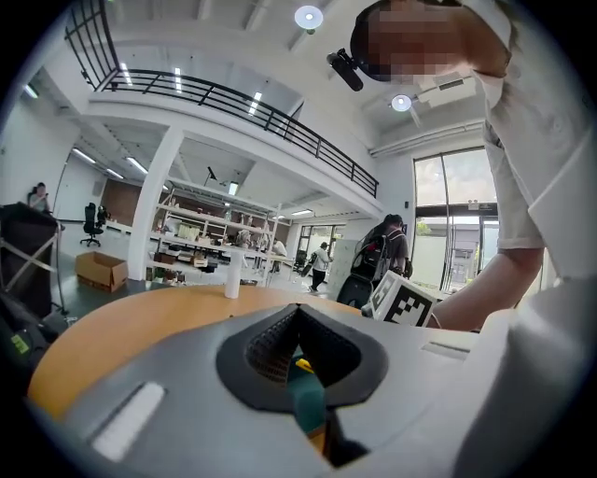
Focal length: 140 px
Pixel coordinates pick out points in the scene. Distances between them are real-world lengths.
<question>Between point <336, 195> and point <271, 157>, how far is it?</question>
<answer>Straight line: 1.7 meters.</answer>
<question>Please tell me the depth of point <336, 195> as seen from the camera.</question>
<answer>Approximately 3.2 meters.</answer>
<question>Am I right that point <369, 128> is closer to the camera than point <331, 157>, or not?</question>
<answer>no</answer>
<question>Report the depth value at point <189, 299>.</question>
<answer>Point <189, 299> sits about 0.4 meters away.</answer>
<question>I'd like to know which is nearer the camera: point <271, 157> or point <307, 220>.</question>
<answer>Point <271, 157>, I think.</answer>
